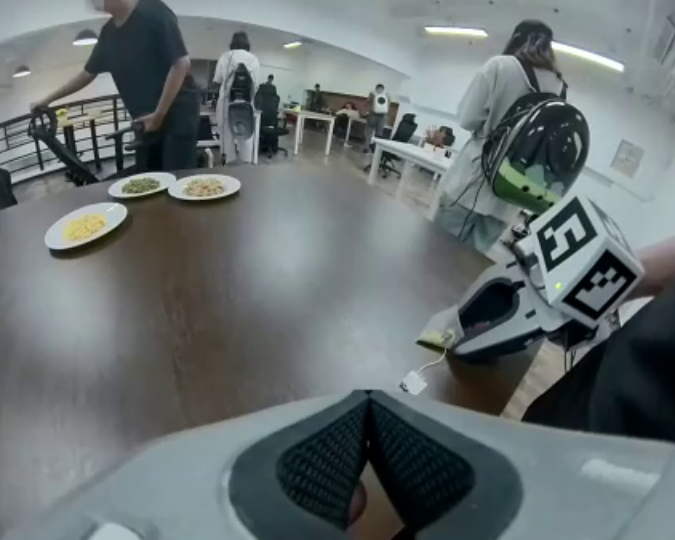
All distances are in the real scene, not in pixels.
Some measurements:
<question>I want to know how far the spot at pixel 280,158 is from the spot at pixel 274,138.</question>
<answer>44.1 cm</answer>
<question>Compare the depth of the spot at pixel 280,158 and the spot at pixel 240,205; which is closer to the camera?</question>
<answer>the spot at pixel 240,205</answer>
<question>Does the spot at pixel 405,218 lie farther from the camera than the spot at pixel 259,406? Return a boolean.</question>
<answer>true</answer>
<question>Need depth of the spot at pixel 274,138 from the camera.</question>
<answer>396.7 cm</answer>
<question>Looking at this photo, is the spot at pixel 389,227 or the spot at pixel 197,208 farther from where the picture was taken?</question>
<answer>the spot at pixel 389,227</answer>
